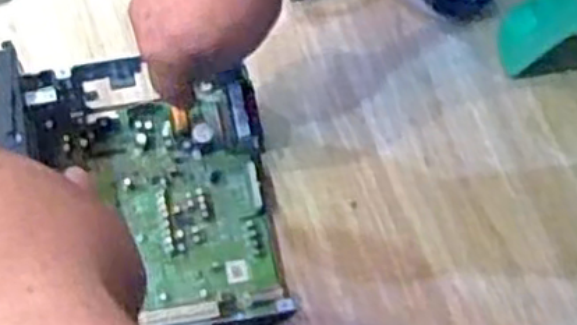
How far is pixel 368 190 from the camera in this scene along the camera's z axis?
693 mm

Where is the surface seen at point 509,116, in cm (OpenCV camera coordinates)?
(16.8, -3.6, 71.5)

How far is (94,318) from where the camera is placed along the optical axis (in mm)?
185

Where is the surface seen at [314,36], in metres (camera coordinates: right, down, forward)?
(0.020, -0.099, 0.717)

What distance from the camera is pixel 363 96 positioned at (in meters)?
0.710

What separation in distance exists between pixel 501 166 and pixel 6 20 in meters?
0.402

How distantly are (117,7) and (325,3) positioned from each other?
0.167 meters

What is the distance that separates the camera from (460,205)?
2.284 feet

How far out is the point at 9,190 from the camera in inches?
8.78

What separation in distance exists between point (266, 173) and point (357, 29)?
0.457 ft

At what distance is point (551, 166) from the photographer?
705 mm

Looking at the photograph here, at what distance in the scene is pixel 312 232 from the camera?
2.228ft

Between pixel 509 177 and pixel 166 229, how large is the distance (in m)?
0.260

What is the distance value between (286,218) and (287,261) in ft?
0.105

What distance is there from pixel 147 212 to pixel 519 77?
0.305 m

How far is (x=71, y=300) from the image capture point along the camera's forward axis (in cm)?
18.8

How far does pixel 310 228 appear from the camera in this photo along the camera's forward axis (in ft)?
2.229

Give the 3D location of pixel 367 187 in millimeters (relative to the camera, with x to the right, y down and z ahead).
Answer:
(58, 18, 693)
